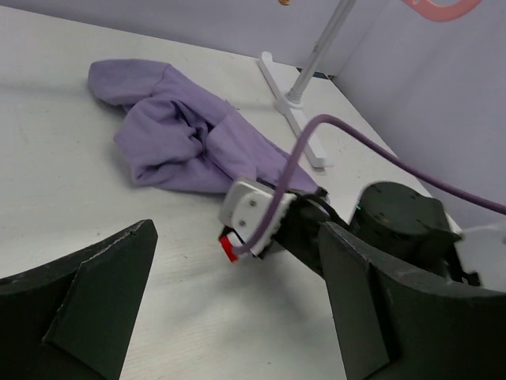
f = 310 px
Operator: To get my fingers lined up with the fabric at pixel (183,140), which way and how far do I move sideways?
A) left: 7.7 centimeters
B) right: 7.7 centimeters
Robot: A) left: 7.7 centimeters
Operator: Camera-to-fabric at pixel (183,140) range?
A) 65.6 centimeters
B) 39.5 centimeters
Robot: B) 39.5 centimeters
